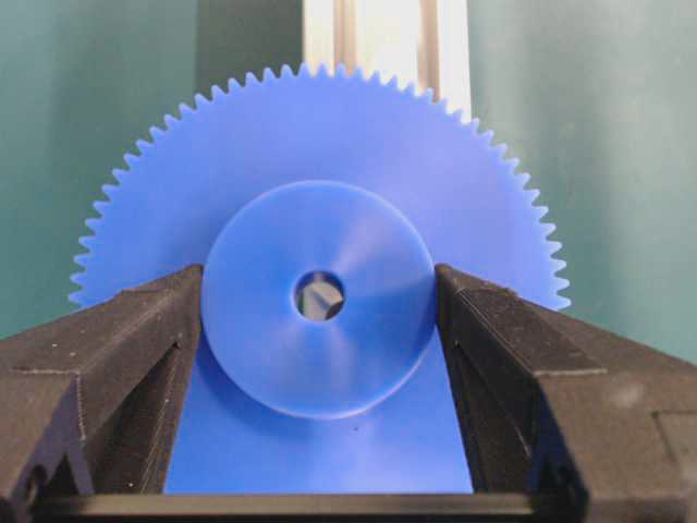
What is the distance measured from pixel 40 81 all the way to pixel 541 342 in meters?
0.214

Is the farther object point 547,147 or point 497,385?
point 547,147

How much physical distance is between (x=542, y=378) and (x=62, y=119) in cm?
20.9

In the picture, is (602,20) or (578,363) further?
(602,20)

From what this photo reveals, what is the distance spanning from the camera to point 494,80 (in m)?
0.255

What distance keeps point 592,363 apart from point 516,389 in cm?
1.1

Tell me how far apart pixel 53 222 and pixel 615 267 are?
0.645 ft

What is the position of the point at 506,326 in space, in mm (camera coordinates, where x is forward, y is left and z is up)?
(114, -28, -11)

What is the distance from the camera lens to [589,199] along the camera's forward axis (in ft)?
0.795

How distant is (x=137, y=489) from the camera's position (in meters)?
0.115

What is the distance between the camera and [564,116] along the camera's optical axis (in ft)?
0.822

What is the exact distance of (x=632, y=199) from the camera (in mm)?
241

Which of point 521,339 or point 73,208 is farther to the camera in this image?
point 73,208

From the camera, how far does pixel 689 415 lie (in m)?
0.087

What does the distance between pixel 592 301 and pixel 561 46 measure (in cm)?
9.6

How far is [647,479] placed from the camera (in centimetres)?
7.5

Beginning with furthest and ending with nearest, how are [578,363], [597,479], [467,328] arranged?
[467,328] → [578,363] → [597,479]

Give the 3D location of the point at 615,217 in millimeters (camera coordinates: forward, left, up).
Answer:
(239, -97, 14)

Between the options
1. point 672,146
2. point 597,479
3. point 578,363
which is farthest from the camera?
point 672,146

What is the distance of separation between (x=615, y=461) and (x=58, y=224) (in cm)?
21.7

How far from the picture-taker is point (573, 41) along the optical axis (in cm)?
25.5

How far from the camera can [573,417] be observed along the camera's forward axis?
0.088m

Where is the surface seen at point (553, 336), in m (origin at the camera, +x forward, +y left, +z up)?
(0.108, -0.034, -0.012)
